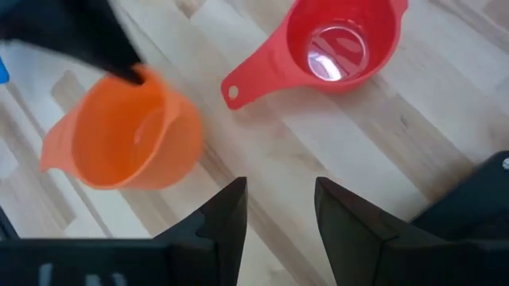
Work out how the tool tip must move in its own frame to touch the red cup located at (338, 48). Measure in inches. A rough figure will do.
right: 2 in, up: 2 in and forward: 6 in
